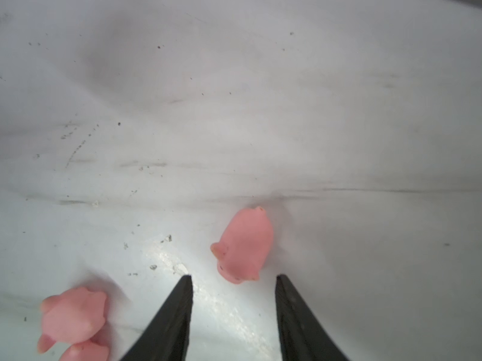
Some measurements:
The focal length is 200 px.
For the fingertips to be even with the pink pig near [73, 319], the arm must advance 1.9 cm.
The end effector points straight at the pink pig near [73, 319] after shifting 11.0 cm to the left and 5.8 cm down.
